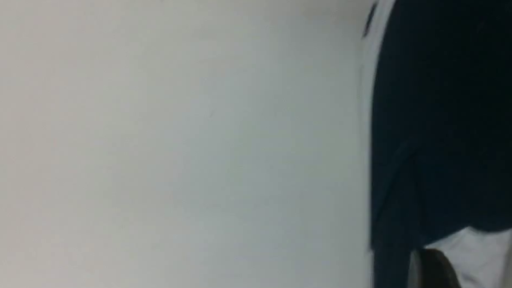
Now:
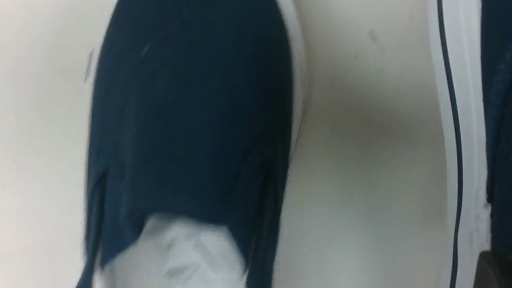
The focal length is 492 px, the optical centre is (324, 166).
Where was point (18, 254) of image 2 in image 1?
[269, 201]
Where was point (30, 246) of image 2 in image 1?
[280, 194]
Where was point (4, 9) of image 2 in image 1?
out of view
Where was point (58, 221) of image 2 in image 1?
[303, 174]
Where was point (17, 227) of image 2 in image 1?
[266, 176]
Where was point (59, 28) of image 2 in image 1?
out of view
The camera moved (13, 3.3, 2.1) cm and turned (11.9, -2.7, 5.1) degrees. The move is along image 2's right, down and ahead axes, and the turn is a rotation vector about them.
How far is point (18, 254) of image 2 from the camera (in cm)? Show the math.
In image 1: (269, 201)
Lens distortion: small
Without the rotation = (269, 201) rotated by (-11.9, 2.7, -5.1) degrees = (299, 310)
Shift in x = 299 - 18 = 281 px
Pixels from centre = 299 - 324 = -25 px
Depth = (focal length × move right - pixels from centre × move ahead) / shift = (492 × 13 - (-25) × 2.1) / 281 = (6396 - (-52.5)) / 281 = 6448.5 / 281 = 22.9 cm
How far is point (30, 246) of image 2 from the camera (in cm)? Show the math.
In image 1: (280, 194)
Lens distortion: small
Without the rotation = (280, 194) rotated by (-11.9, 2.7, -5.1) degrees = (310, 302)
Shift in x = 310 - 30 = 280 px
Pixels from centre = 310 - 324 = -14 px
Depth = (focal length × move right - pixels from centre × move ahead) / shift = (492 × 13 - (-14) × 2.1) / 280 = (6396 - (-29.4)) / 280 = 6425.4 / 280 = 22.9 cm
